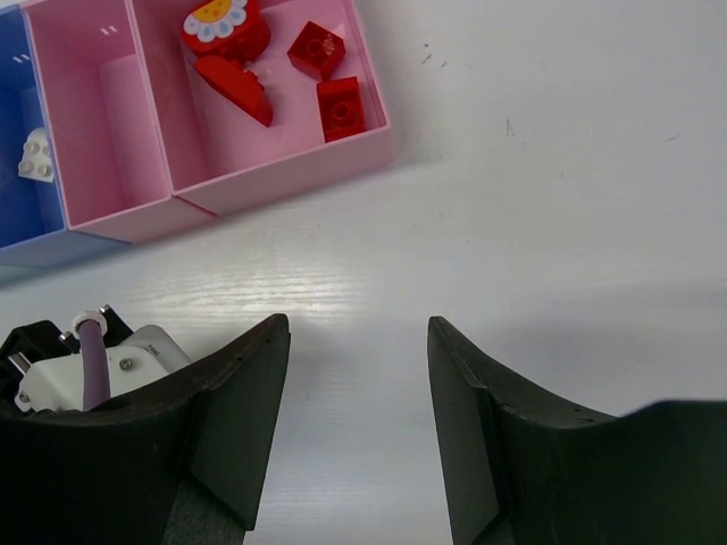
Operator: Which horizontal side of the robot's hand does the narrow pink tray at column 102, row 124 occupy in the photo?
Robot: left
Operator: If we moved the beige brick at column 34, row 159 instead of the camera, which way sideways would it need to go to be horizontally centred in the photo?
Robot: right
Operator: Answer left or right: which side of the hand is the wider pink tray at column 283, row 183 on in the photo?
Robot: left
